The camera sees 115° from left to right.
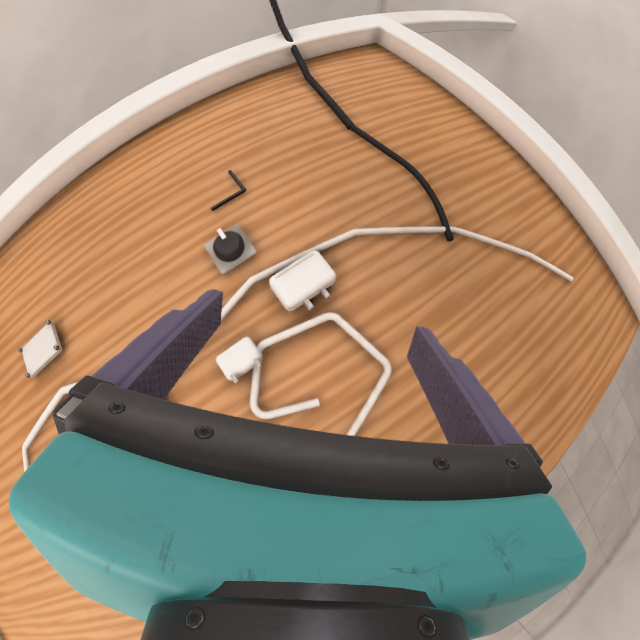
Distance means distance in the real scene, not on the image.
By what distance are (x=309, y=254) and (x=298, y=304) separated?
6.8 centimetres

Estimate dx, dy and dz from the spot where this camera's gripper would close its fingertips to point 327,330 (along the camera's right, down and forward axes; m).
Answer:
(0.011, 0.010, 0.205)

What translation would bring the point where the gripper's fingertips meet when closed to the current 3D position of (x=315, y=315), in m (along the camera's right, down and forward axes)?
(-0.005, -0.009, 0.210)

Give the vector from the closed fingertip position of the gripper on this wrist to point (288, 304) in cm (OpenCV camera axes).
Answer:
(-3.8, -2.3, 18.5)

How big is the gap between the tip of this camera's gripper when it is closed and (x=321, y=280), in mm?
200

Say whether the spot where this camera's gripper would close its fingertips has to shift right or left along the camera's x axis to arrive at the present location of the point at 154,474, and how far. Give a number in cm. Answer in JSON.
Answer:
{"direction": "left", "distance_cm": 3.1}

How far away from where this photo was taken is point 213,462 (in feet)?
0.198

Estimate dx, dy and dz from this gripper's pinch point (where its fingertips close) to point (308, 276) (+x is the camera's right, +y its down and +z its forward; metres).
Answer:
(-0.013, -0.058, 0.193)

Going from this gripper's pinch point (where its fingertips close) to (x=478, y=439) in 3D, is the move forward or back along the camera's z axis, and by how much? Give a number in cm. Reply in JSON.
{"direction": "back", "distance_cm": 10.0}

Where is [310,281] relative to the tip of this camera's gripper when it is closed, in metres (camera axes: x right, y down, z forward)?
(-0.011, -0.052, 0.191)

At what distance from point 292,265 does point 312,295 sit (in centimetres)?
4.6

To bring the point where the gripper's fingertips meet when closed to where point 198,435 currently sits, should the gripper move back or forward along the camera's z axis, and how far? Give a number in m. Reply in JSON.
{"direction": "back", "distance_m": 0.142}

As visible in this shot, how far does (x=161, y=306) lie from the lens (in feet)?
1.349

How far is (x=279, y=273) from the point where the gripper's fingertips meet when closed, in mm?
209

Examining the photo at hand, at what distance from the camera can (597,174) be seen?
3.640 feet

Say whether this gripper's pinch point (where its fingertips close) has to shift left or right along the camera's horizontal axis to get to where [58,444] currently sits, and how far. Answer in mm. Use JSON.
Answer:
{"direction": "left", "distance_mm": 55}

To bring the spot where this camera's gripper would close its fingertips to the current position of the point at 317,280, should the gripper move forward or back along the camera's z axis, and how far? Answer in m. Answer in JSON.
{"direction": "forward", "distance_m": 0.192}

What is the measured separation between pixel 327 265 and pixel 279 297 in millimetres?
74

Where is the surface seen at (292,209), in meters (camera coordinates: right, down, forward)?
(-0.041, -0.165, 0.457)

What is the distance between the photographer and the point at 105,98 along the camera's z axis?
1081 mm
